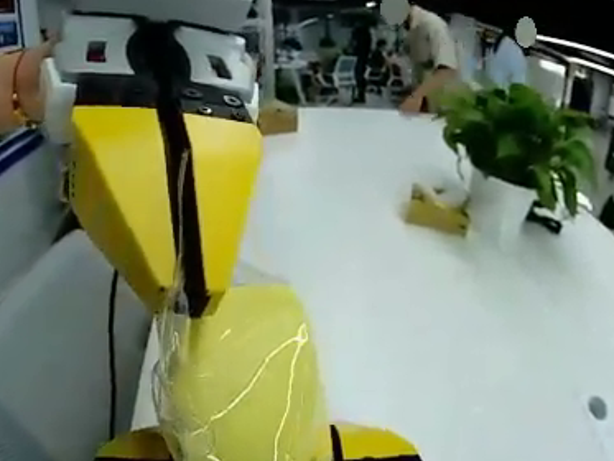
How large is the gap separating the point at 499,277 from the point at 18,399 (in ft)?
2.348

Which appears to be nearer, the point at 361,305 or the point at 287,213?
the point at 361,305

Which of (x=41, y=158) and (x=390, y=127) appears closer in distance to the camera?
(x=390, y=127)

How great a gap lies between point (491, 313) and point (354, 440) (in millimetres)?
486

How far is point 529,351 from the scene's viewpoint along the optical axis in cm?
41.1

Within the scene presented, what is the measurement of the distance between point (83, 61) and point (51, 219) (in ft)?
7.651

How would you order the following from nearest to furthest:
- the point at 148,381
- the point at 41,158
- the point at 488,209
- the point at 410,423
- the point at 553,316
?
1. the point at 410,423
2. the point at 148,381
3. the point at 553,316
4. the point at 488,209
5. the point at 41,158

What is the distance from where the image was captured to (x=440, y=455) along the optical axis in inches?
11.41

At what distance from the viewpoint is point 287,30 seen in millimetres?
5183

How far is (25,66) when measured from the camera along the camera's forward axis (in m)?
0.152

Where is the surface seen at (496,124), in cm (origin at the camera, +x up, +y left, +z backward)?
(20.5, -35.7, -56.2)

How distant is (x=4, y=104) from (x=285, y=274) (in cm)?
45.1

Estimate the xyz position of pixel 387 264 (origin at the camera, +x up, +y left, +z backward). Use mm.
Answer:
(-54, -137, -578)

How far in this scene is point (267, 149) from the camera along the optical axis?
1112mm

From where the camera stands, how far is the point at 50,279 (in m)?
0.302

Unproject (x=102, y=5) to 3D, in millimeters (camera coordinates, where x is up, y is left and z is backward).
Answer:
(98, 78, -104)

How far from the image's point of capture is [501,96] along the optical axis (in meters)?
0.559

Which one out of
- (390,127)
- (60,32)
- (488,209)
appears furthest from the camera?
(390,127)

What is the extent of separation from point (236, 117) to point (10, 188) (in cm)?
205.3

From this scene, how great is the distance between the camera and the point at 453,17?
4.496 metres

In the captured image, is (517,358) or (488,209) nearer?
(517,358)

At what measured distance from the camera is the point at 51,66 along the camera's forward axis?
8.3cm

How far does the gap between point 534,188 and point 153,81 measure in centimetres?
67.8
